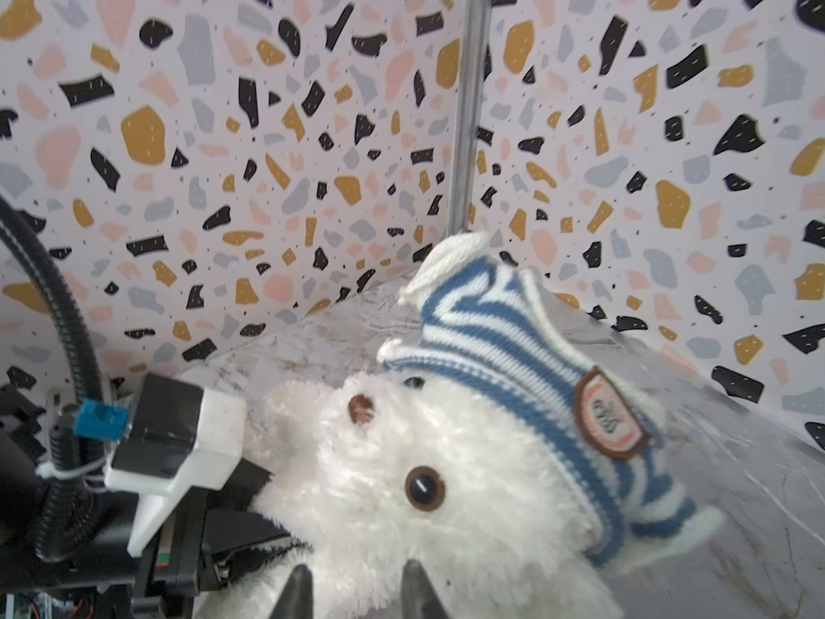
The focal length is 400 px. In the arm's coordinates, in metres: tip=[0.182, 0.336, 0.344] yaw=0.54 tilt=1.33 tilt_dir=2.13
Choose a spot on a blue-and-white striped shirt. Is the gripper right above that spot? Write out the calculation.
Blue-and-white striped shirt: pixel (525, 366)
Going straight down, the gripper lands: below the image
Gap right in the image ≈ 0.068 m
Gap up in the image ≈ 0.080 m
Image right, in the arm's axes = (cos(yaw), sin(yaw)) = (cos(0.54), sin(0.54)) = (0.858, 0.514)
Image up, in the arm's axes = (-sin(yaw), cos(yaw)) = (-0.514, 0.858)
Move = gap right * image right + gap up * image up = 0.068 * (0.858, 0.514) + 0.080 * (-0.514, 0.858) = (0.017, 0.104) m
Target = tip + move = (0.182, 0.336) + (0.017, 0.104) = (0.199, 0.440) m
Distance to move = sqrt(0.017^2 + 0.104^2) = 0.105 m
Lined up (within 0.02 m)? 0.105 >= 0.02, so no
